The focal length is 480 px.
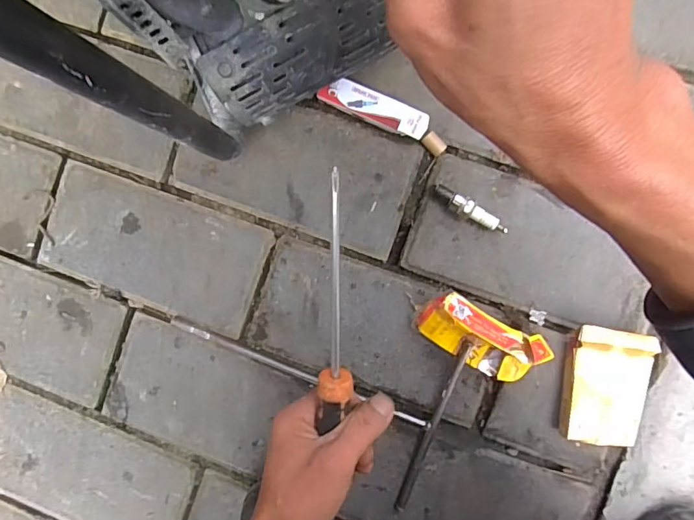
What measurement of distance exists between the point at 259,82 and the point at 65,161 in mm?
281

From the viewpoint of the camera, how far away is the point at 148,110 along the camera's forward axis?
0.271 meters

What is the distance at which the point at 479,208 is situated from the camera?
0.444m

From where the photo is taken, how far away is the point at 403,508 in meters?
0.470

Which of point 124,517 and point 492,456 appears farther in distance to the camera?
point 124,517

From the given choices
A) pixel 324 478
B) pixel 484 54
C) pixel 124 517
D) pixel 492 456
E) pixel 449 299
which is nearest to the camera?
pixel 484 54

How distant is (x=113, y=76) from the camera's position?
23.6cm

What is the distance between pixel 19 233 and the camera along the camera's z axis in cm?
51.7

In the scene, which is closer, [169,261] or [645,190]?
[645,190]

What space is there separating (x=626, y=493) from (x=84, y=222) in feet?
1.974

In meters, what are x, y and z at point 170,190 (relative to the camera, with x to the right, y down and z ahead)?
(-0.186, -0.073, 0.508)

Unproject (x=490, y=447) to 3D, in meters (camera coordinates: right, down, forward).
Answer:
(0.139, 0.182, 0.467)

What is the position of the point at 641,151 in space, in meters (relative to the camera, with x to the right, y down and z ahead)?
(0.098, -0.036, 0.161)

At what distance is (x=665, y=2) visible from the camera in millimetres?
442

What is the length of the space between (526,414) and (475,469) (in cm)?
7.3

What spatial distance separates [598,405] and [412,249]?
220mm

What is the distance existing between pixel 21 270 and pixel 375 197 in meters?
0.387

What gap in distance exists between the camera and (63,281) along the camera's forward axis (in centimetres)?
51.6

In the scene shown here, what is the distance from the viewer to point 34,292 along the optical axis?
517 mm

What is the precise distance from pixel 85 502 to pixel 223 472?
15.9 centimetres

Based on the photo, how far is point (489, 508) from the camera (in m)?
0.465

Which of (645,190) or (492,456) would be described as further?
(492,456)

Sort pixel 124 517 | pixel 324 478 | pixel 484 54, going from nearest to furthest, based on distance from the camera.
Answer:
pixel 484 54, pixel 324 478, pixel 124 517
